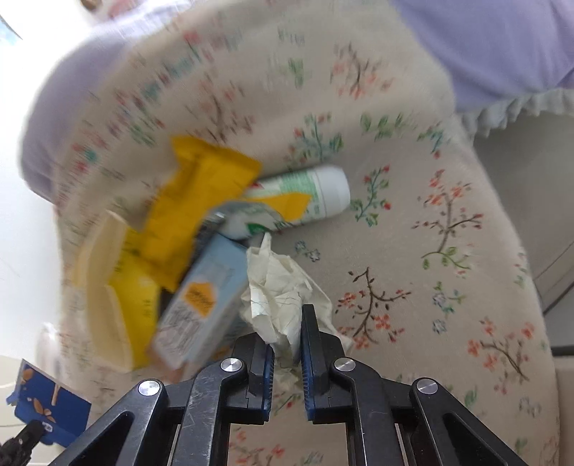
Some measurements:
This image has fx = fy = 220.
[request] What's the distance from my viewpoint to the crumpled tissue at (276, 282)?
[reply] Roughly 4.3 in
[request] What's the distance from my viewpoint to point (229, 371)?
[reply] Roughly 2.7 in
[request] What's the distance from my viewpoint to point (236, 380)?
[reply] Roughly 2.6 in
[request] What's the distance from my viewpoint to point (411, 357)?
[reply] Roughly 4.5 in
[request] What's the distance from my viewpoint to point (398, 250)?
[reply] Roughly 5.7 in
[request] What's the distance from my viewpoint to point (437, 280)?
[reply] Roughly 4.9 in
